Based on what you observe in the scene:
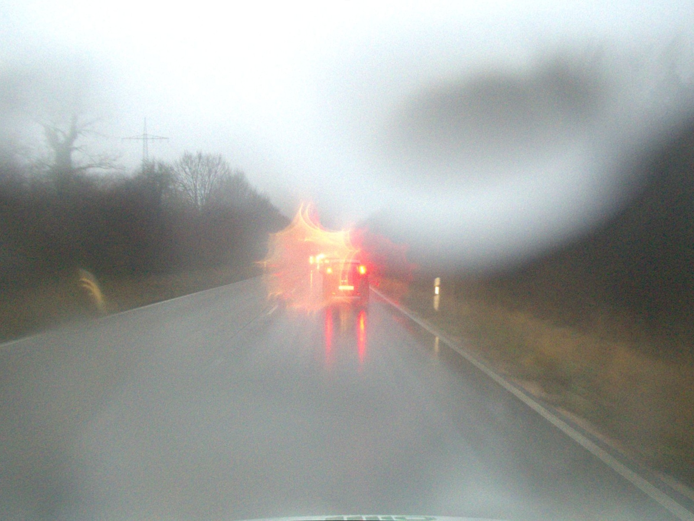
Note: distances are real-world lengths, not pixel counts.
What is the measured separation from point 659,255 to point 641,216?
2.09 meters

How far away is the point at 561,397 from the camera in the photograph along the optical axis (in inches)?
310

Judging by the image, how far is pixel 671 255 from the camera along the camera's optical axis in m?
14.6

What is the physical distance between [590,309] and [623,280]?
223 cm

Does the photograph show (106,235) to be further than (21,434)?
Yes

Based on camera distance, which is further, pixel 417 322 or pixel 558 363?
pixel 417 322

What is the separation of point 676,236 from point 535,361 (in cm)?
677

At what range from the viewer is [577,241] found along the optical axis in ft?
76.7

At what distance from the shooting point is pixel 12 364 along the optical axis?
9.73m

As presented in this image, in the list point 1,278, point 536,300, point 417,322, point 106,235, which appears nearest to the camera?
point 417,322

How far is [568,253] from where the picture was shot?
70.4 feet

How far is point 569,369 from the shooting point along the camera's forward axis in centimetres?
942

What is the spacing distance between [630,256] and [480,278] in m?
3.82

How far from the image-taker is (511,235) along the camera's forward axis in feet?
98.9

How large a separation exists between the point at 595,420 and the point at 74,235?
2338 cm

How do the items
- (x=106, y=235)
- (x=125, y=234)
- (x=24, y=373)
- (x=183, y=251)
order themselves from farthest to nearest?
(x=183, y=251) → (x=125, y=234) → (x=106, y=235) → (x=24, y=373)

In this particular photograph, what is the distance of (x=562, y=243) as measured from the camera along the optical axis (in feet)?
72.3

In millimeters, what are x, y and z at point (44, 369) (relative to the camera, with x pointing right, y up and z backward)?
(-4171, -1424, -9638)

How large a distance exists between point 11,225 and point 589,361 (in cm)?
1839

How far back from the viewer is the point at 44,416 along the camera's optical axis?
6.85m

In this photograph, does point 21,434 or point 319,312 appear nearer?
point 21,434

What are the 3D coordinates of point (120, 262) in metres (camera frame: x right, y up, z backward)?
(-10.58, -0.08, -32.72)

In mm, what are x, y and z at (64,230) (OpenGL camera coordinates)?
(-10499, 1049, -25967)
